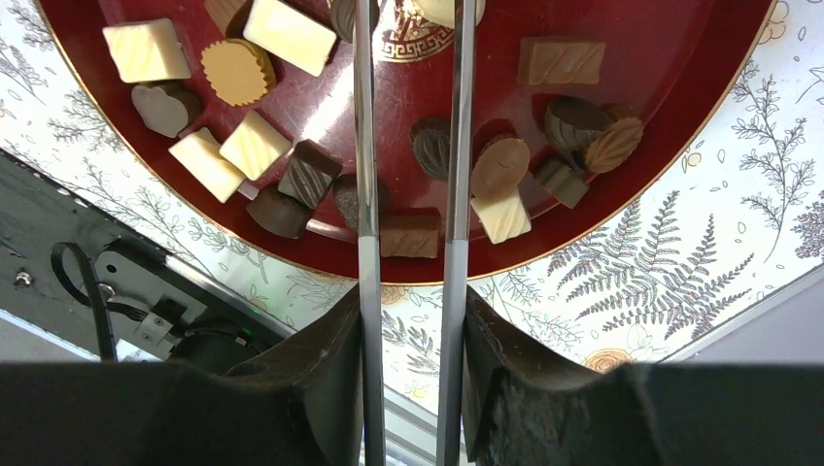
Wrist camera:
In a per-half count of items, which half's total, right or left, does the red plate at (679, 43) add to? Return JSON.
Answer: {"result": "right"}
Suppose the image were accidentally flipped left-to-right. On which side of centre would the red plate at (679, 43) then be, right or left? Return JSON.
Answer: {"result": "left"}
